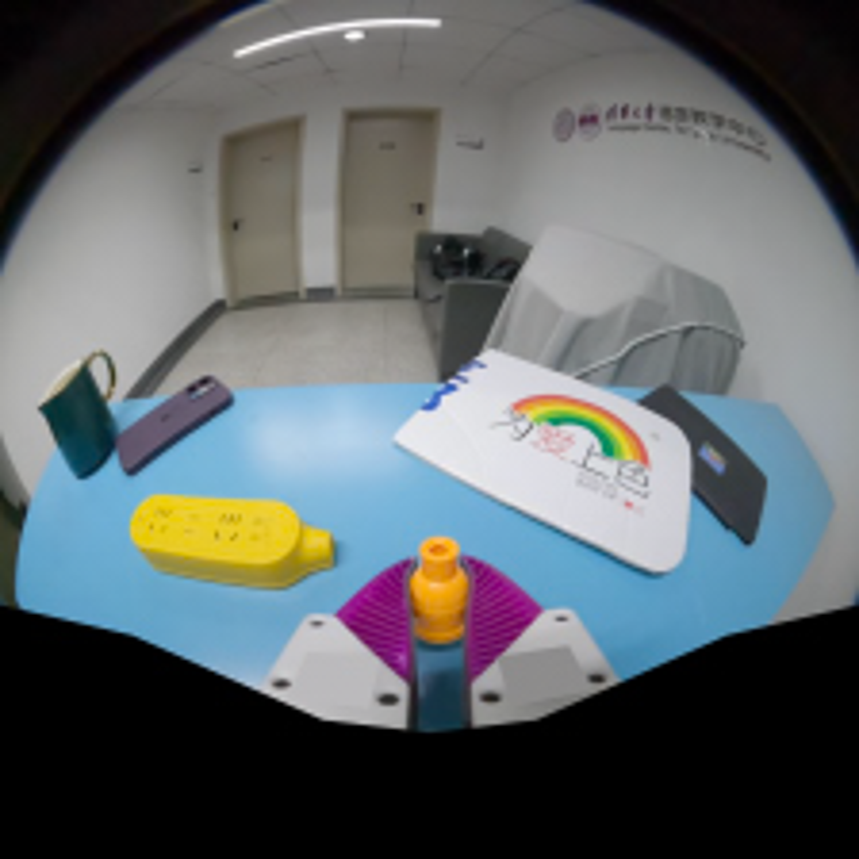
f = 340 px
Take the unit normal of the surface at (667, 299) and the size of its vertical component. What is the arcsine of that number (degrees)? 26
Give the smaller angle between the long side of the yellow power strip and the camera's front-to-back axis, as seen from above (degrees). 80
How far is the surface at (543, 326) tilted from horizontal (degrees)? 85
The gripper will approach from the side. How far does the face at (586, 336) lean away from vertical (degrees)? 0
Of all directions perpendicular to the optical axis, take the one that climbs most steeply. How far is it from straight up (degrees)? 40
